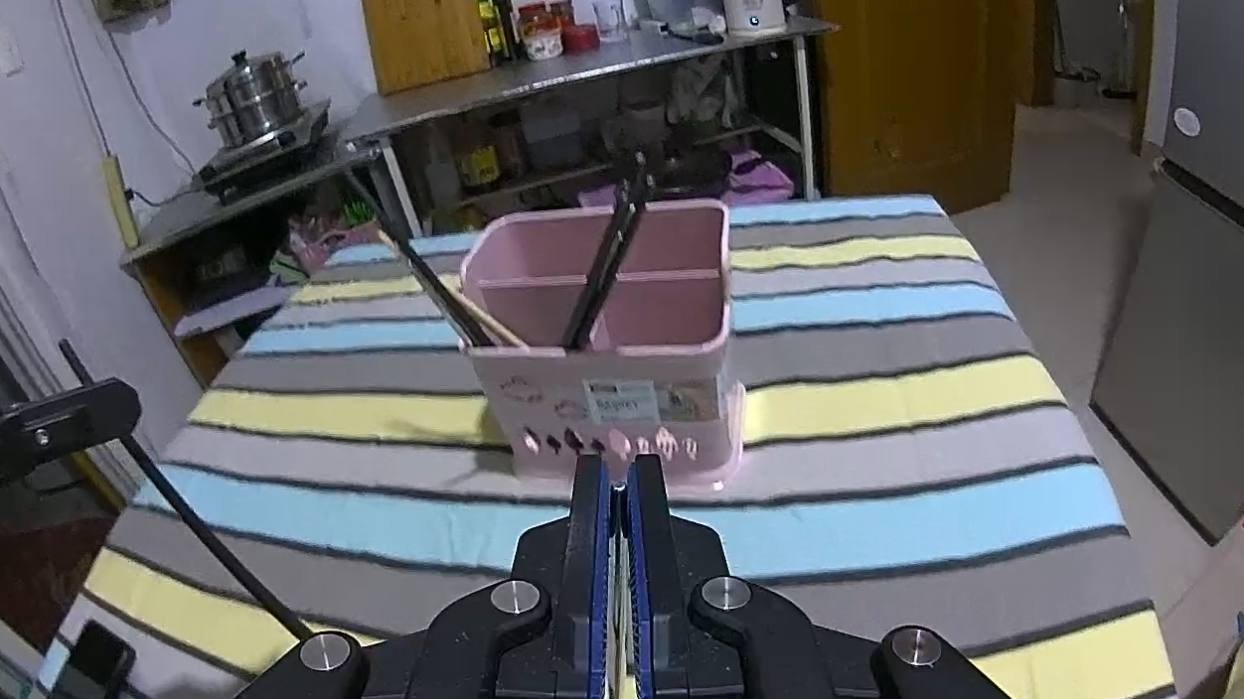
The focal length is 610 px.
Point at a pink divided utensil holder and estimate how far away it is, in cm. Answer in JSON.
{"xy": [651, 382], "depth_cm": 31.3}
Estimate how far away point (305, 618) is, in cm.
31.5
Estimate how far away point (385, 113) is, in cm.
134.0
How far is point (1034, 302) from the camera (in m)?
1.44
